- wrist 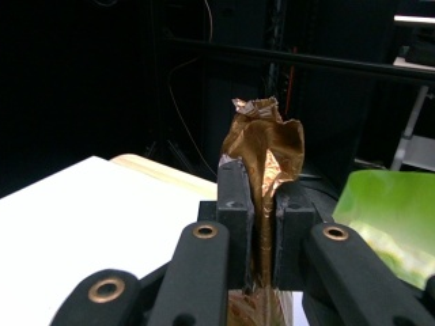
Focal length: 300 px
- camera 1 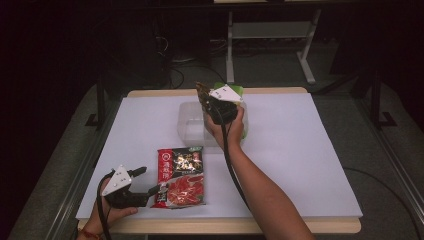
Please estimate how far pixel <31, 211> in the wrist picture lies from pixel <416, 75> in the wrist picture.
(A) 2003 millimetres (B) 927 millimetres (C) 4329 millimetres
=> B
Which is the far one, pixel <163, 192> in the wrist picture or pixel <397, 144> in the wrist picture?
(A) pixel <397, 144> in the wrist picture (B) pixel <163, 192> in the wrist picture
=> A
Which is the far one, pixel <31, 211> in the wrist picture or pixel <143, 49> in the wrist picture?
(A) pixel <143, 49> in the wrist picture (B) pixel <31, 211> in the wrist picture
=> A
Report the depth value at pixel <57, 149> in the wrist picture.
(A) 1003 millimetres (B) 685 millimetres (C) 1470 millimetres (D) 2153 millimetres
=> A
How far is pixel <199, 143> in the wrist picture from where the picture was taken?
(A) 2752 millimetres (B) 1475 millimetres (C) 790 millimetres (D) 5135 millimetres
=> B
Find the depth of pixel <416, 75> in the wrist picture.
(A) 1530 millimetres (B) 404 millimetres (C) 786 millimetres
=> C
